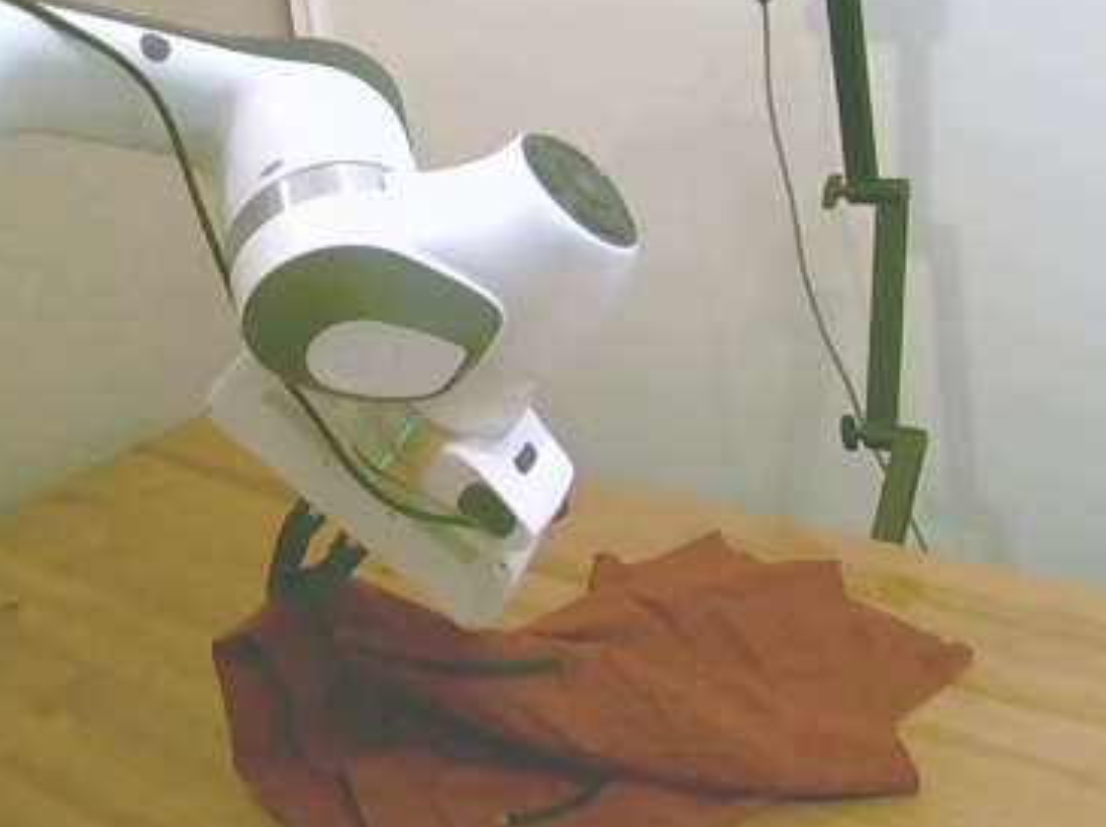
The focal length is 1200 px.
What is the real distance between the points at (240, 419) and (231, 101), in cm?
19.4
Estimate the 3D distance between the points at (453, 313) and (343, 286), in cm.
5.0
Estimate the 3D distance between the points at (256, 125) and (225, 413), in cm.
19.3
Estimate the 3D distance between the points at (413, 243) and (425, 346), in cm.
4.4
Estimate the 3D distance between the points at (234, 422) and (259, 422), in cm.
1.7
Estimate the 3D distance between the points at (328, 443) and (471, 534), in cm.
9.0
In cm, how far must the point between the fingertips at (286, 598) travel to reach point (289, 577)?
3.2
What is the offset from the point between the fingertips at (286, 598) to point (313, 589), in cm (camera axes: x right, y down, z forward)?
1.9, -1.4, -3.1
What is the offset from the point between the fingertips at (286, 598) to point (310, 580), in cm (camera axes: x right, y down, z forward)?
1.7, -1.9, -3.2
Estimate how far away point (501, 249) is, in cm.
50.4
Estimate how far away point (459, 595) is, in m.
0.64
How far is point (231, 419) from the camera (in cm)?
66.3
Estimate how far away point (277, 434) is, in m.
0.65
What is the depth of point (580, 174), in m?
0.53
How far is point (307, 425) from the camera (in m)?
0.64
